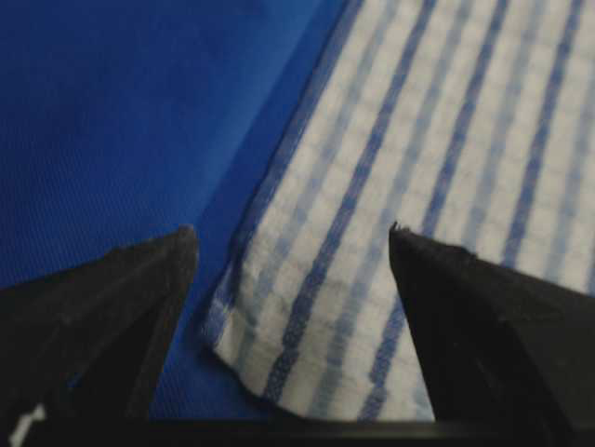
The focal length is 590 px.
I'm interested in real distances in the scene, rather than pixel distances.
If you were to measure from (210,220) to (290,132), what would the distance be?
1.65 inches

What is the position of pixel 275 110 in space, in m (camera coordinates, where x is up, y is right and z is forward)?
(0.039, -0.004, 0.212)

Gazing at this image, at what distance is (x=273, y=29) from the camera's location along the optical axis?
0.23 metres

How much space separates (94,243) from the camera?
18.9 centimetres

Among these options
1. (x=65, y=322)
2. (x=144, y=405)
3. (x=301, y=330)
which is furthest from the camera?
(x=301, y=330)

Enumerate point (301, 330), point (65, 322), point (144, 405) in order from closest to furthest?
point (65, 322) → point (144, 405) → point (301, 330)

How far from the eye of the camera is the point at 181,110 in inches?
8.25

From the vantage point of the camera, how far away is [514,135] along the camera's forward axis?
203 millimetres

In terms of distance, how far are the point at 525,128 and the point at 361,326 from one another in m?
0.09

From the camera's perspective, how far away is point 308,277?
0.19m

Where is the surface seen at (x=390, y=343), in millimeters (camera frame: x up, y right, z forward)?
(-37, 31, 176)

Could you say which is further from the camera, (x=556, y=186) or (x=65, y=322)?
(x=556, y=186)

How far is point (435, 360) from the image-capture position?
131mm

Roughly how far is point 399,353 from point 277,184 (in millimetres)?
67

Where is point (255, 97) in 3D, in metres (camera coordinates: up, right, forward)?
(0.044, -0.012, 0.214)

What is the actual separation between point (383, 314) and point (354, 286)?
0.040 ft

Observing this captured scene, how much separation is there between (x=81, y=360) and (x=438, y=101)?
157 mm

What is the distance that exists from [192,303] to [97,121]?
7.6 cm

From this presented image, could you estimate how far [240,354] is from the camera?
6.94 inches

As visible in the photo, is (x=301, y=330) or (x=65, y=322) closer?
(x=65, y=322)

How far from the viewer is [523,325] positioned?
9.2 cm

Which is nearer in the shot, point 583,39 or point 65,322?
point 65,322

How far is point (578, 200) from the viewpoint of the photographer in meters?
0.19
